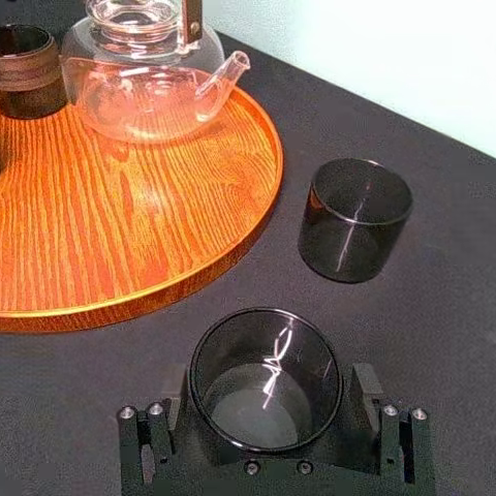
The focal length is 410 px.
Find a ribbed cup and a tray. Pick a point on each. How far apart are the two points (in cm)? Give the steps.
Ribbed cup: pixel (19, 67), depth: about 33.7 cm
Tray: pixel (161, 207), depth: about 30.9 cm
Gap in the image plane: about 17.4 cm
Depth gap = 33.7 - 30.9 = 2.8 cm
Total distance = sqrt(gap in the image plane^2 + depth gap^2) = sqrt(17.4^2 + 2.8^2) = 17.6 cm
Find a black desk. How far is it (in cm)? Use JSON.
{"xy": [460, 342], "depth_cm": 25.3}
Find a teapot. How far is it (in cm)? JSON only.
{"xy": [145, 78], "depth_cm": 31.6}
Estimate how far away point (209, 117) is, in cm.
34.7
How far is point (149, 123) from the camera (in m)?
0.335
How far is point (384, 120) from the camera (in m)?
0.422
